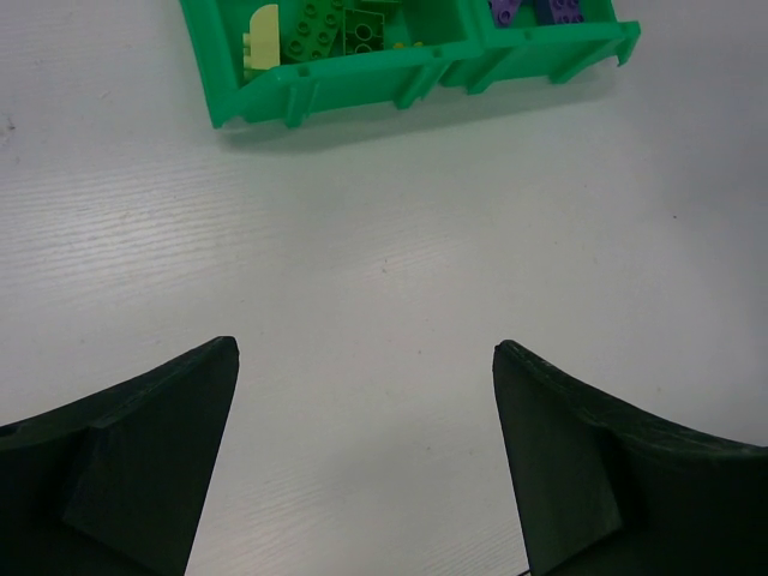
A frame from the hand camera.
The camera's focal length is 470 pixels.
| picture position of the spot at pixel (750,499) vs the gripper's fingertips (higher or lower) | lower |
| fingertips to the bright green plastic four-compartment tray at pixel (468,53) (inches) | 10 |
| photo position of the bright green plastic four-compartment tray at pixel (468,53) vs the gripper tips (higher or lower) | higher |
